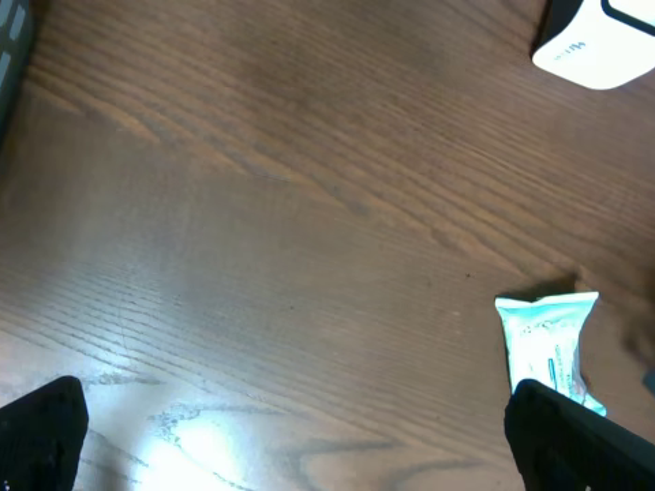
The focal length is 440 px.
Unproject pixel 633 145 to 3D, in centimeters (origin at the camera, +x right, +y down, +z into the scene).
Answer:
(30.0, -9.8, 45.6)

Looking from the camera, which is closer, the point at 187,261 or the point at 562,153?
the point at 187,261

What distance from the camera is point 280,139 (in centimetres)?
36.4

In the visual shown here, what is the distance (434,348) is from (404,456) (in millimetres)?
104

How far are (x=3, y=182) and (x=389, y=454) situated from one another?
396mm

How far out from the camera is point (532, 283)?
0.436m

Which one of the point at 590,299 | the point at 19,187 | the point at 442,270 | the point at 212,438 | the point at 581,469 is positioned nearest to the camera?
the point at 581,469

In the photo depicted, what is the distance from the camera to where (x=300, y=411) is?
38.5 cm

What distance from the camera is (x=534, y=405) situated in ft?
0.296

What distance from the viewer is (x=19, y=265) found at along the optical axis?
1.047 feet

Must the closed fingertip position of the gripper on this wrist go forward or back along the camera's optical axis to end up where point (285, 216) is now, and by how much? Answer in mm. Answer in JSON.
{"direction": "forward", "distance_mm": 275}

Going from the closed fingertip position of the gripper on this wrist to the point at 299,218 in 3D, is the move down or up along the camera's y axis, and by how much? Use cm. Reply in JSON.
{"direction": "up", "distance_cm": 5.6}

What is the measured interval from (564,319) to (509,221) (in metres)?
0.115

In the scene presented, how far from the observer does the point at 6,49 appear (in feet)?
0.876

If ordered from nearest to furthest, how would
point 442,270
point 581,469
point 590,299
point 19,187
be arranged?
point 581,469 → point 19,187 → point 442,270 → point 590,299

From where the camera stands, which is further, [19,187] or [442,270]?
[442,270]

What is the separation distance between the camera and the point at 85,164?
1.071 ft

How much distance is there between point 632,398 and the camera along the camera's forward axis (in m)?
0.475

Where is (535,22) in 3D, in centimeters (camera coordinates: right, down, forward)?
(19.0, -20.4, 41.9)

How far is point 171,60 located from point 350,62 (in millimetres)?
146

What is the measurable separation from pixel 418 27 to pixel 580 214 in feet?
0.774

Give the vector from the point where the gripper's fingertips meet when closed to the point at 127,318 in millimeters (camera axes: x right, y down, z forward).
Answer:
(-152, 25, 247)

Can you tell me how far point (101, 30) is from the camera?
12.73 inches

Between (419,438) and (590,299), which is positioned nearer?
(419,438)

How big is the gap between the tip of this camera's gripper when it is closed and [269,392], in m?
0.300

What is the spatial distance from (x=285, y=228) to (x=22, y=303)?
213 mm

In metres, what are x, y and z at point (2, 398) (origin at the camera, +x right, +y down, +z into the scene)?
(-0.253, 0.119, 0.322)
